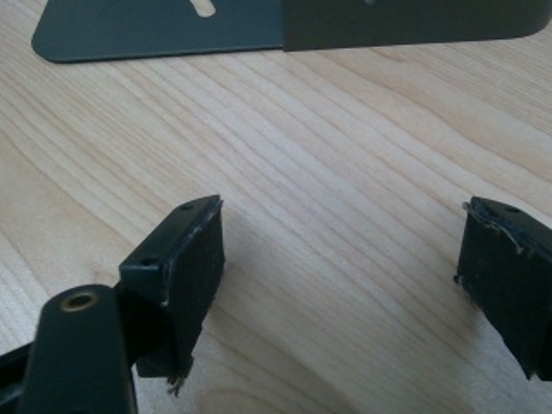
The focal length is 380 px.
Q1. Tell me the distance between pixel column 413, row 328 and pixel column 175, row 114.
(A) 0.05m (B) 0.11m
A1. (B)

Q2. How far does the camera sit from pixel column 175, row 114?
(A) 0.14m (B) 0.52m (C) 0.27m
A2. (A)

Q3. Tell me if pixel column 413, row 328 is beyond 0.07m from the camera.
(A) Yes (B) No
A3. (A)

